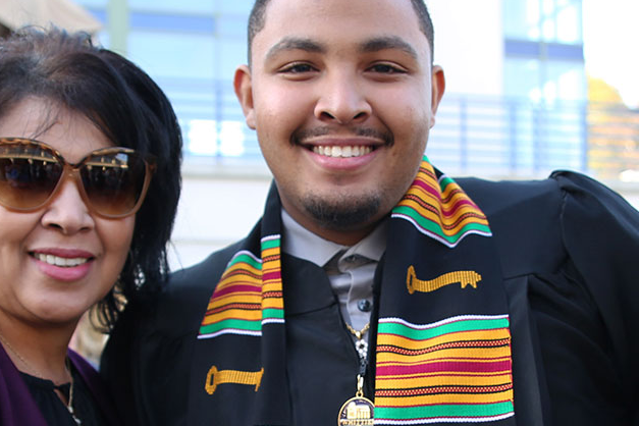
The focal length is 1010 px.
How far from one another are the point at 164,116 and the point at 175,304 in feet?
1.79

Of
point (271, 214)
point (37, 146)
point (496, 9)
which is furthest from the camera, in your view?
point (496, 9)

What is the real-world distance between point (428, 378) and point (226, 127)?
39.1 feet

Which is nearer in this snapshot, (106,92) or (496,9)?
(106,92)

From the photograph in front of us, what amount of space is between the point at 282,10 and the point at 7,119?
75cm

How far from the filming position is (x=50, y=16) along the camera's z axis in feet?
22.4

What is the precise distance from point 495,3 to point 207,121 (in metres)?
5.62

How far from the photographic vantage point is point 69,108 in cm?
243

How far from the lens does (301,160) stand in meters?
2.60

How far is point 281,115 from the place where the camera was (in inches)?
102

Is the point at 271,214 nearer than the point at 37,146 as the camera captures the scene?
No

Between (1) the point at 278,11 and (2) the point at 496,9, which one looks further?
(2) the point at 496,9

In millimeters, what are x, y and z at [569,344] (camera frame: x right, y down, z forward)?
(616, 325, 2457)

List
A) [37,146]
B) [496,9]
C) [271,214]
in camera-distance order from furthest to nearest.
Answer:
[496,9], [271,214], [37,146]

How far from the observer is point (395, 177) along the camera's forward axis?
8.60 feet

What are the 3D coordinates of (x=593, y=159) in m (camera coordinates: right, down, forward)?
(4.34, -0.84, 15.94)

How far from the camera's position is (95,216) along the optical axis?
2.46 metres

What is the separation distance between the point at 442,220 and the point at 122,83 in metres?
0.91

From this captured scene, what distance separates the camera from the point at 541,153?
15.5 metres

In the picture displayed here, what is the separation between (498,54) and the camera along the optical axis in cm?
1672

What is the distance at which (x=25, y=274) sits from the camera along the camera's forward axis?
7.76 feet

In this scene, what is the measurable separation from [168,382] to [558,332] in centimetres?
106

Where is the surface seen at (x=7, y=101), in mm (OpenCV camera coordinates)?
(-724, -257, 2399)
